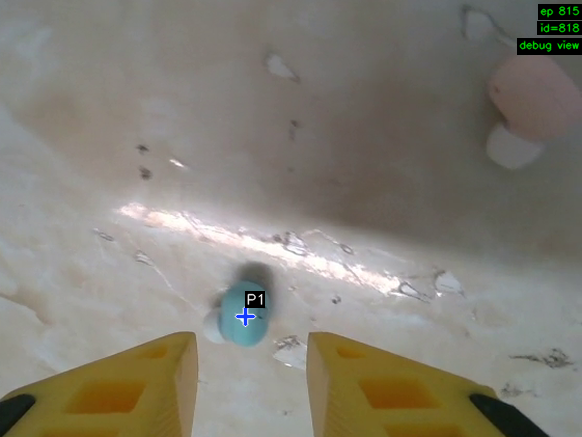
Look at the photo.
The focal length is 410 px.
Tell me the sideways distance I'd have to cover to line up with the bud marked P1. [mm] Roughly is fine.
Left by 2 mm
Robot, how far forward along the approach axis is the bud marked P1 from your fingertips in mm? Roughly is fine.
About 30 mm
